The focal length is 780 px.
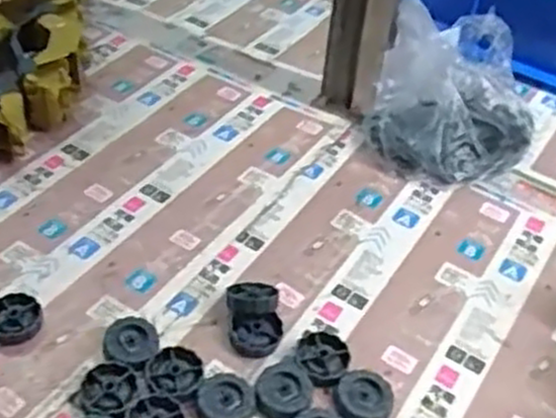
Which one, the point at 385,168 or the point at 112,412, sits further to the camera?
the point at 385,168

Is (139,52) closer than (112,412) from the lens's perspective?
No

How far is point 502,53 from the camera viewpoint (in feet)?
2.498

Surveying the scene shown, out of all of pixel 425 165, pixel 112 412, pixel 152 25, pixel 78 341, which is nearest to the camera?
pixel 112 412

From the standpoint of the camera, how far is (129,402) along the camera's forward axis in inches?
20.10

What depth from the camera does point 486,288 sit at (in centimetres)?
63.2

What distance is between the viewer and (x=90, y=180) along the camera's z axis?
2.247 feet

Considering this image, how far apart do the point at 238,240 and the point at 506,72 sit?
1.057 ft

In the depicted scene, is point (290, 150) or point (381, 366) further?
point (290, 150)

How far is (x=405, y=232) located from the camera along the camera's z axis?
67.0 centimetres

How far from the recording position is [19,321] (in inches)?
21.91

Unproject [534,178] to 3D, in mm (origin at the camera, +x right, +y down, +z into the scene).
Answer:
(235, -28, 734)

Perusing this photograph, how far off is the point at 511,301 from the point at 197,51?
0.434 metres

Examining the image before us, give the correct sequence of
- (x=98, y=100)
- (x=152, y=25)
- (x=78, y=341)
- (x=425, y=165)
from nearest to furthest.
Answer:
(x=78, y=341), (x=425, y=165), (x=98, y=100), (x=152, y=25)

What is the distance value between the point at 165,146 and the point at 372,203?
0.660ft

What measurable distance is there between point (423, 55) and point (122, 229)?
309 mm

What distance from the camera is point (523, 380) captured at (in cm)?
57.2

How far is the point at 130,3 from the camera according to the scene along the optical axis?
3.103 ft

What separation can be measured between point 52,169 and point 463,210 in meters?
0.369

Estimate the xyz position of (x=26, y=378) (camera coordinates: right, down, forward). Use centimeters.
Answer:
(-17.3, 11.6, 53.0)

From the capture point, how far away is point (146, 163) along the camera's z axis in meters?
0.711

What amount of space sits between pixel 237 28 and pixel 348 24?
8.45 inches

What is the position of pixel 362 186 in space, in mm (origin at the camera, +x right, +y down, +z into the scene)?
(75, -20, 706)
